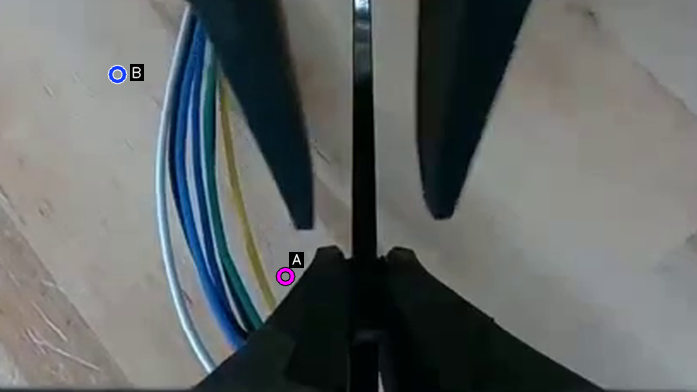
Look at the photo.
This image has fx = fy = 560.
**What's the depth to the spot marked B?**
~18.0 centimetres

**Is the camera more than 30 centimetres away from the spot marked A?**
nope

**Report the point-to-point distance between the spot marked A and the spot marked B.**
~8.8 centimetres

